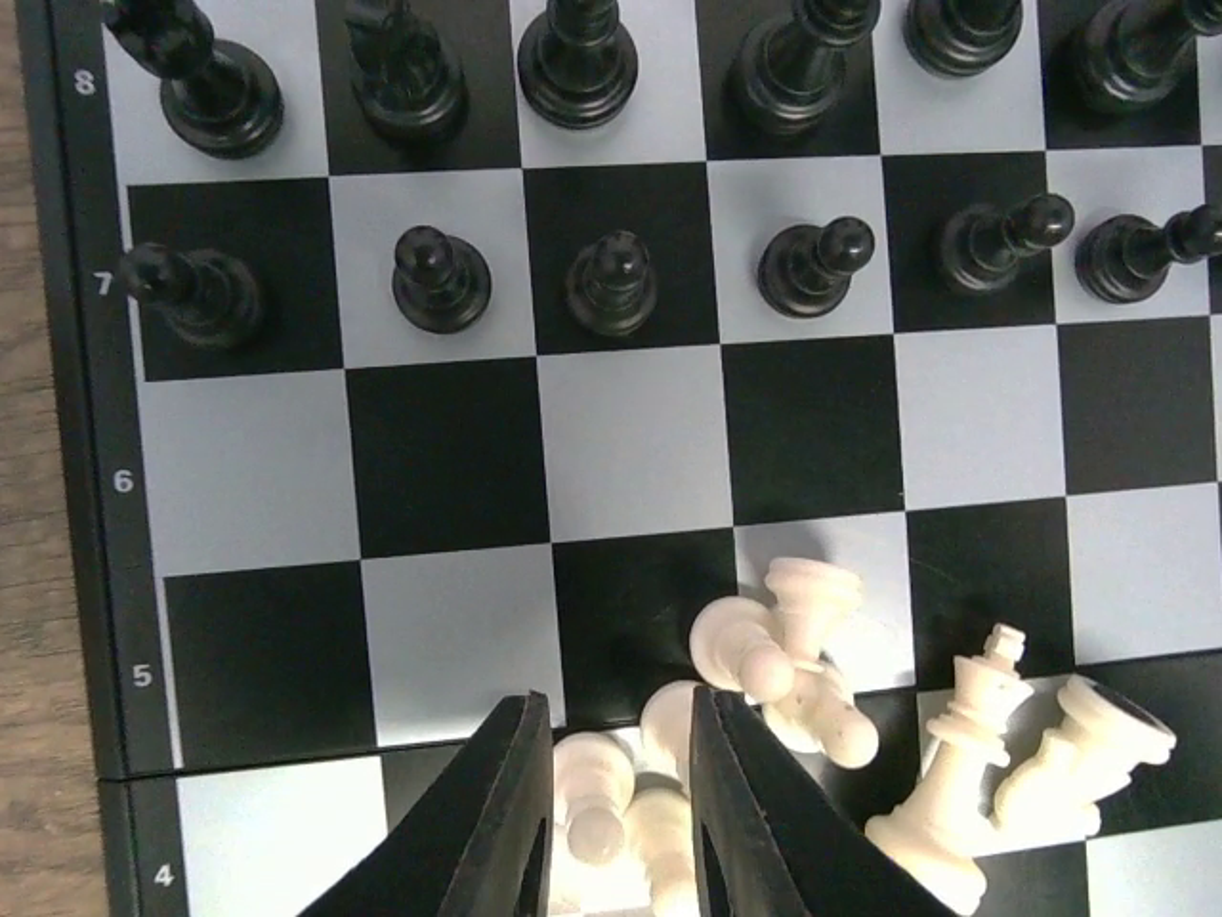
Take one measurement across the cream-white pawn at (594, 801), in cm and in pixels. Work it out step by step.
Actual size: about 2.0 cm
Edges: (594, 734), (594, 866)
Apparent size = 866 - 734 = 132 px
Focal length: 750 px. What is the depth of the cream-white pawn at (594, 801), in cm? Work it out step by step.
Distance = focal length * actual size / apparent size = 750 * 2.0 / 132 = 11.4 cm
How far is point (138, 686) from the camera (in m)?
0.121
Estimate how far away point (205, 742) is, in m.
0.122
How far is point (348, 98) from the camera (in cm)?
12.2
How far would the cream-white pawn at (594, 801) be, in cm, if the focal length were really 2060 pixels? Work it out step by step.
Distance = focal length * actual size / apparent size = 2060 * 2.0 / 132 = 31.2 cm
